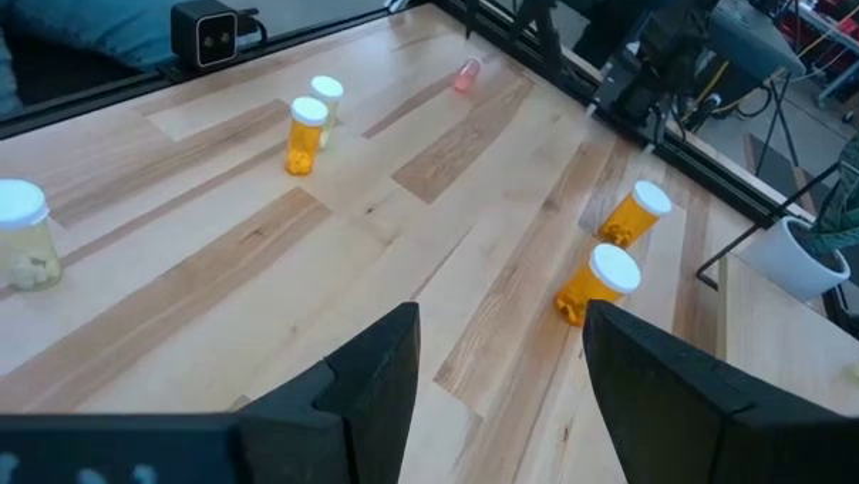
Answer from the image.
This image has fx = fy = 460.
Imagine the robot picked up the small orange bottle @ (605, 281) and placed it at the pale yellow bottle @ (30, 262). Would it have moved the object closer to the camera or farther from the camera?
closer
To end up at the white cap @ (23, 204), should the small orange bottle @ (605, 281) be nudged left or right?
left
Where is the small orange bottle @ (605, 281) relative to the pale yellow bottle @ (30, 262) in the image, left or right?
right
Should the white cap @ (23, 204) go down or up in the frame in order to reach the small orange bottle @ (605, 281)?
down
If a person carried the white cap @ (23, 204) to the small orange bottle @ (605, 281), would they be moving it farther from the camera or closer to the camera?
farther
